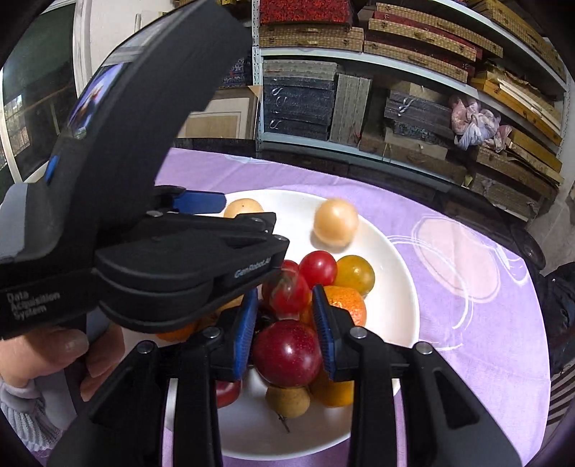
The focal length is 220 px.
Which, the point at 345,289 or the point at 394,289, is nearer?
the point at 345,289

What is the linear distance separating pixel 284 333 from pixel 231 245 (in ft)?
0.192

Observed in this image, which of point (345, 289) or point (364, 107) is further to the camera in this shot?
point (364, 107)

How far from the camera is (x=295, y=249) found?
235 mm

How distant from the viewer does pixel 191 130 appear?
1193 millimetres

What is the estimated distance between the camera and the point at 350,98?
0.932m

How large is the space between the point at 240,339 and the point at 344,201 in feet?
0.564

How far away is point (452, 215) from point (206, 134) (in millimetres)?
1539

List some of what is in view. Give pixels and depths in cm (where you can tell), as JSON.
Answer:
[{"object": "pale round fruit", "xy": [336, 223], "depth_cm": 20.2}, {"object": "orange", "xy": [347, 304]}, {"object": "blurred red tomato", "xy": [288, 291], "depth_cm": 13.9}, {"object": "small tan fruit", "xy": [288, 401], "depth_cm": 10.5}, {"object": "dark red plum", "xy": [288, 354], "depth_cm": 10.4}, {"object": "yellow tomato", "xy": [355, 275], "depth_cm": 16.4}]

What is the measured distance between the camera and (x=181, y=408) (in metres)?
0.040

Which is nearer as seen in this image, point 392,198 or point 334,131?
point 392,198

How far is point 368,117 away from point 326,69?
0.349 m

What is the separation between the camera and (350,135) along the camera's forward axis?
1.071 m

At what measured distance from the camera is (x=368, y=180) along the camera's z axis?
3.750ft

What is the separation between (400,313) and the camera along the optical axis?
0.152m

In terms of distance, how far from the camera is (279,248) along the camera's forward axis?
0.313ft

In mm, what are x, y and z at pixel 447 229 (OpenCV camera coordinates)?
(253, -11, 273)

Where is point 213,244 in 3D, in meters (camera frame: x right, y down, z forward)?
(-0.023, 0.003, 0.068)
